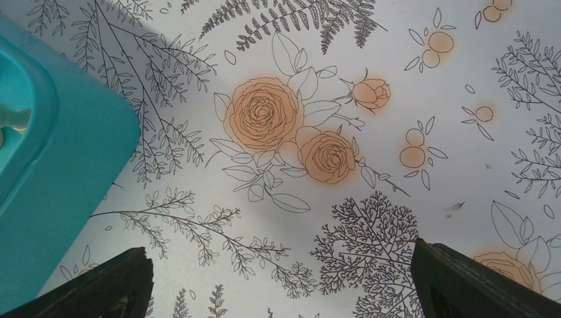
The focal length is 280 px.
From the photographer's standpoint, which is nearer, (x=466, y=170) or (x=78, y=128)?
(x=78, y=128)

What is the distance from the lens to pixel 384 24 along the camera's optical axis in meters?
0.149

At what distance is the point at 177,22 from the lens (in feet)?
0.509

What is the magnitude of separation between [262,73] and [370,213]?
0.092 meters

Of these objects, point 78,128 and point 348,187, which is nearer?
point 78,128

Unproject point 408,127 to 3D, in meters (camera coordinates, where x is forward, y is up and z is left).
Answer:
(0.146, 0.017, -0.065)

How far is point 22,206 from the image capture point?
0.352ft

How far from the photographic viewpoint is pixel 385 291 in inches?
5.62

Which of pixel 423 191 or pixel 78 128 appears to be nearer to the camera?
pixel 78 128

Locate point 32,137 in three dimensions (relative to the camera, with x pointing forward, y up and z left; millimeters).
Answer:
(96, 8, 85)

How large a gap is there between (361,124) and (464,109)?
5.3 centimetres

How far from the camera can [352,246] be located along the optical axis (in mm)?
145

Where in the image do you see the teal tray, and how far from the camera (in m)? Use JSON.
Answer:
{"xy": [59, 173], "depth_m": 0.114}

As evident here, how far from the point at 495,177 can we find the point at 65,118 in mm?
193

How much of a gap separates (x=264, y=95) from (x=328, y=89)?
3.4cm

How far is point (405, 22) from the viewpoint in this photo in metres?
0.148

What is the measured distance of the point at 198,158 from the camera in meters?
0.151

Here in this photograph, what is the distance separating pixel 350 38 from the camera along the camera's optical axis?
14.9cm
